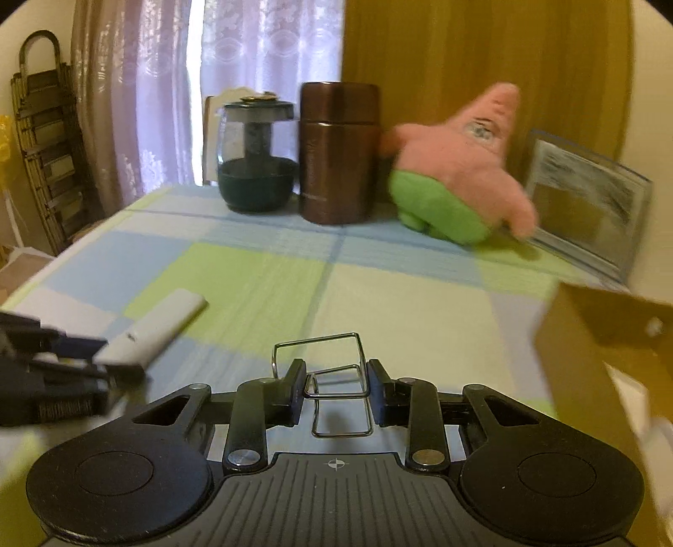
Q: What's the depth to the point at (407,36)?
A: 33.6 centimetres.
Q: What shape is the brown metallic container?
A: It is a cylinder.
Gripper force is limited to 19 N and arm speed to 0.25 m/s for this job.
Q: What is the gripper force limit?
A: The gripper force limit is 19 N.
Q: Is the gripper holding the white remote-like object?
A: No, it is holding a bent metal wire object.
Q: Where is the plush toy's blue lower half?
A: Its lower half is green, not blue.
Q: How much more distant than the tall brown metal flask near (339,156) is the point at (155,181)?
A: 105.9 centimetres.
